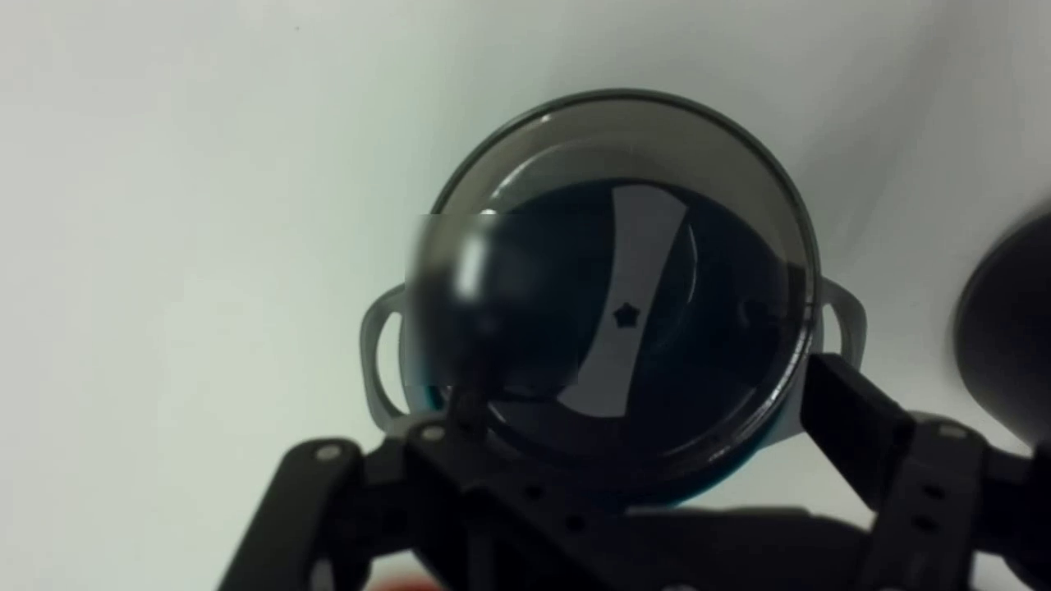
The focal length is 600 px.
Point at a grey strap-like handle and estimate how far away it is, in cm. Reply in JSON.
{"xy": [640, 254], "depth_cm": 15.3}
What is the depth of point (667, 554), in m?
0.078
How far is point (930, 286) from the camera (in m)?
0.256
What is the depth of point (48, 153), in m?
0.233
